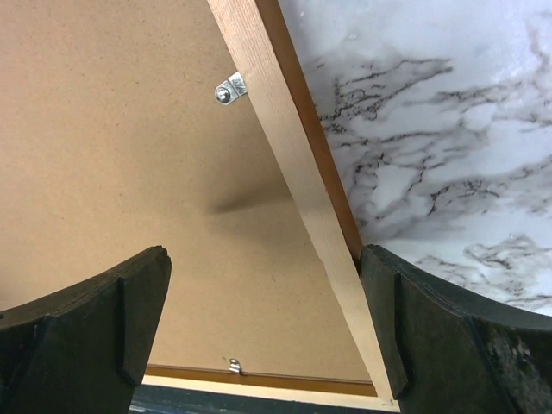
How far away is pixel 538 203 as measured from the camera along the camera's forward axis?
12.7 cm

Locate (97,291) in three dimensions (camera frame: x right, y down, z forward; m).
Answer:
(-0.049, 0.023, 0.092)

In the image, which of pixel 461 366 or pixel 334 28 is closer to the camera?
pixel 461 366

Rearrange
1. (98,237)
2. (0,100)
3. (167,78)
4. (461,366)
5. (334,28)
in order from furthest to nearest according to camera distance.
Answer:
(98,237) > (0,100) > (167,78) > (334,28) > (461,366)

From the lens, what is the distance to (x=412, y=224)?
0.149m

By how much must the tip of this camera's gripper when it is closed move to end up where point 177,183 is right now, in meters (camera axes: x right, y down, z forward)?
(-0.045, -0.032, 0.021)

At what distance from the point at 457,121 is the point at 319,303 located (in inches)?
4.42

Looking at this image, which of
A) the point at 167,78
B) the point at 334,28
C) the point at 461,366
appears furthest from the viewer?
the point at 167,78

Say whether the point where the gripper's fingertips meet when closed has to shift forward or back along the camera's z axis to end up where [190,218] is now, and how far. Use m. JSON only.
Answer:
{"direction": "forward", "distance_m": 0.032}

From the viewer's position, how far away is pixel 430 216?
0.473 ft

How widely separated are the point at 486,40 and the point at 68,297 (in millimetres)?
143

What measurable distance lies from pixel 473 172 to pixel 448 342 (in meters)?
0.078

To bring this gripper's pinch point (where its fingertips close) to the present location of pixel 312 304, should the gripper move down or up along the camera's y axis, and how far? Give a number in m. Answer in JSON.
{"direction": "down", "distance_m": 0.033}

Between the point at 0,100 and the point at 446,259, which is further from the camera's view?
the point at 0,100

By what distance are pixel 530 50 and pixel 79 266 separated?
27.7cm

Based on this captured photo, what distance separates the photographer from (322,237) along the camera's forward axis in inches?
5.47

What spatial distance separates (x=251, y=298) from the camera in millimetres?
202

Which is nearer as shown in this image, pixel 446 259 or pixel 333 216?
pixel 333 216

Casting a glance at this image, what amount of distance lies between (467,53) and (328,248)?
0.085 m

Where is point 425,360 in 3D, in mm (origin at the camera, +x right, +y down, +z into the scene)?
(38, 39, 86)

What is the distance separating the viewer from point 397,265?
0.371ft

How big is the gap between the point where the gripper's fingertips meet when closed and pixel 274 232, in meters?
0.020

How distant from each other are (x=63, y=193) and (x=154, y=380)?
7.41 inches

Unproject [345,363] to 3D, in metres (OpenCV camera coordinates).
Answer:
(0.041, 0.094, 0.205)

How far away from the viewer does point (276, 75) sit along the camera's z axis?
110mm

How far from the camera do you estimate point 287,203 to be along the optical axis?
15.4 cm

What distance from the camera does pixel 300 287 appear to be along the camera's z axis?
0.182 metres
